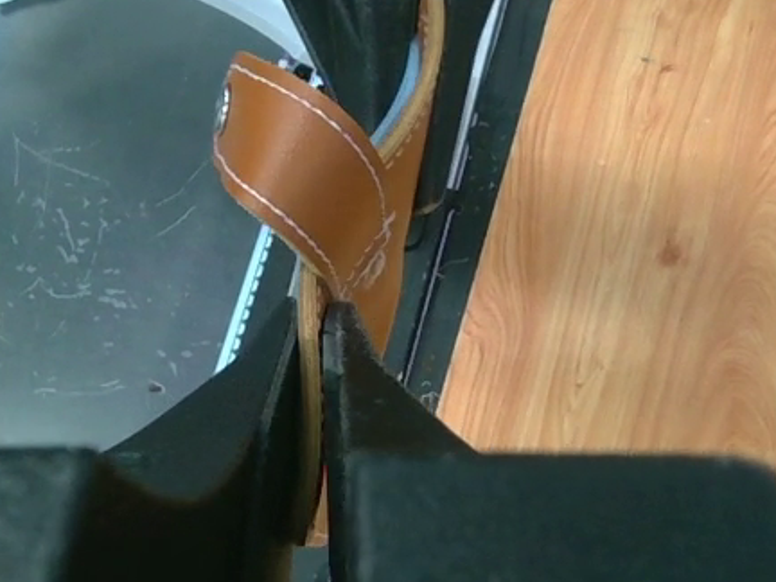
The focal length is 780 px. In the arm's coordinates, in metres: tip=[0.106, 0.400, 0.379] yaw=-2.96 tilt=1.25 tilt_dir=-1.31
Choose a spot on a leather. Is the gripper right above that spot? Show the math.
Leather: pixel (322, 184)
Where the gripper would land: (470, 455)
Error right in the image ≈ 0.009 m, ignoring height (the point only appears left of the landing spot because of the viewpoint)
Error up in the image ≈ 0.013 m
Image right, in the arm's axes = (cos(yaw), sin(yaw)) = (cos(-2.96), sin(-2.96)) = (-0.984, -0.181)
Image up, in the arm's axes = (-sin(yaw), cos(yaw)) = (0.181, -0.984)
Move = error right × image right + error up × image up = 0.009 × (-0.984, -0.181) + 0.013 × (0.181, -0.984) = (-0.007, -0.014) m
Target = tip + move = (0.106, 0.400) + (-0.007, -0.014) = (0.099, 0.386) m
Distance to move = √((-0.007)² + (-0.014)²) = 0.016 m
Lined up (within 0.02 m)? 0.016 < 0.02, so yes
